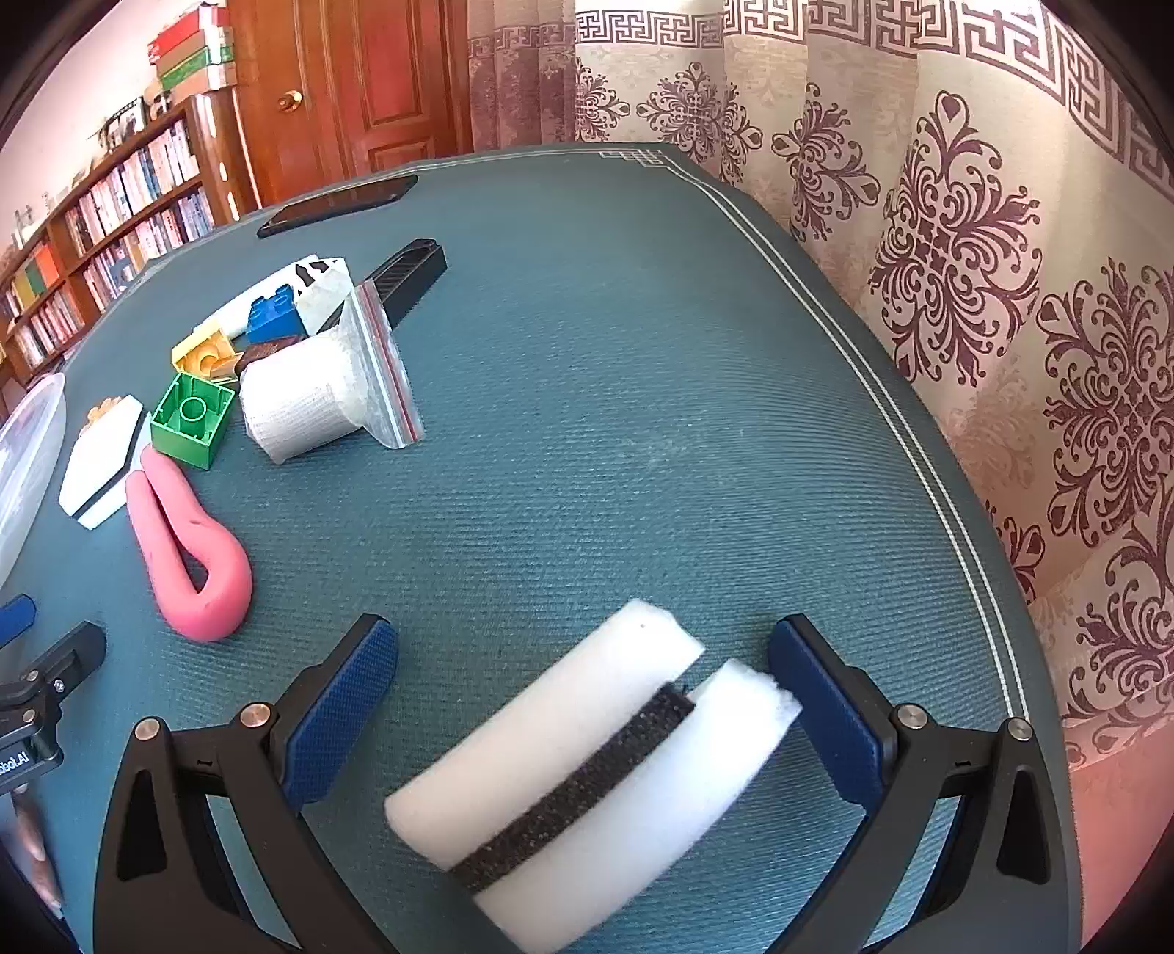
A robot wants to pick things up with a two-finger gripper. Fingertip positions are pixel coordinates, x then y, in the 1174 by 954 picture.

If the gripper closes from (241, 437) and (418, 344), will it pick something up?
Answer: Yes

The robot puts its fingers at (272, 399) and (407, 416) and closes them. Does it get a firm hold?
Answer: No

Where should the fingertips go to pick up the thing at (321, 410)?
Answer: [[240, 452], [429, 358]]

